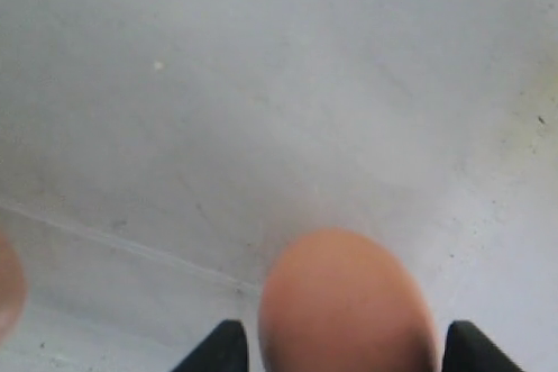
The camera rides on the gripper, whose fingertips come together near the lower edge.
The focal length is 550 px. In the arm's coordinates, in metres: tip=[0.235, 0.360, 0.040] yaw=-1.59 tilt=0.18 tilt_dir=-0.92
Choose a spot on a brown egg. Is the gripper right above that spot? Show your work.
Brown egg: pixel (347, 334)
Going straight down, the gripper lands at: (349, 359)
Offset right in the image ≈ -0.004 m
Offset up in the image ≈ 0.015 m
Image right, in the arm's axes = (cos(yaw), sin(yaw)) = (cos(-1.59), sin(-1.59)) = (-0.019, -1.000)
Image up, in the arm's axes = (-sin(yaw), cos(yaw)) = (1.000, -0.019)
Move = offset right × image right + offset up × image up = -0.004 × (-0.019, -1.000) + 0.015 × (1.000, -0.019) = (0.015, 0.004) m
Target = tip + move = (0.235, 0.360) + (0.015, 0.004) = (0.250, 0.364) m
Length of the move = √(0.015² + 0.004²) = 0.016 m
Lined up (within 0.02 m)? 0.016 < 0.02, so yes
